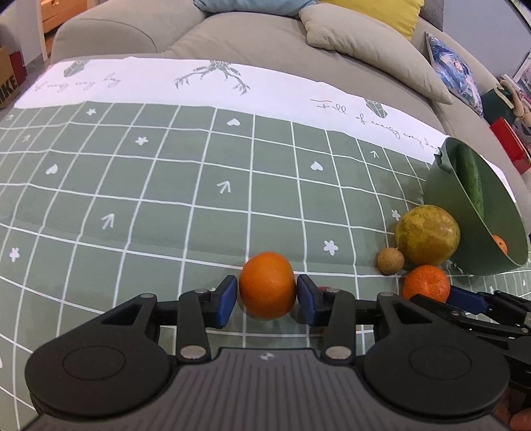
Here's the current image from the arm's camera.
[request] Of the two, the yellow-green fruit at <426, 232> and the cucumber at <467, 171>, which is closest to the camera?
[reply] The yellow-green fruit, by the look of it.
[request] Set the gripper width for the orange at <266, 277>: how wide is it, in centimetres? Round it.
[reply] I'd put it at 3 cm.
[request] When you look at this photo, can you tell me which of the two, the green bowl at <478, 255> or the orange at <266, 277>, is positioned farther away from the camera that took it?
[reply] Looks like the green bowl.
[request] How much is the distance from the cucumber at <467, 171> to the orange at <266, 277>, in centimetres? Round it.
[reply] They're about 31 cm apart.
